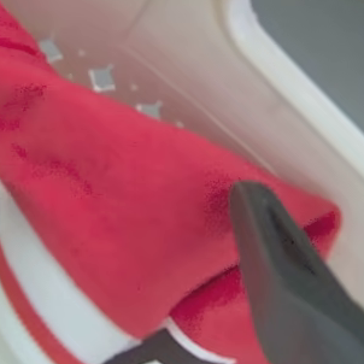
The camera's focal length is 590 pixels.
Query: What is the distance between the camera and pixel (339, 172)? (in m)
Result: 0.109 m.
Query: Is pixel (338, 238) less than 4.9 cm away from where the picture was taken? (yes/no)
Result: No.
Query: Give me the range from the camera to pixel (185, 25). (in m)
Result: 0.102 m.
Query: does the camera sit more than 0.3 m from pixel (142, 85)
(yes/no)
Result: No.
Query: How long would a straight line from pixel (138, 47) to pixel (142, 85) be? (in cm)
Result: 1.0 cm.
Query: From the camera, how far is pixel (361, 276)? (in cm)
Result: 12.4 cm.
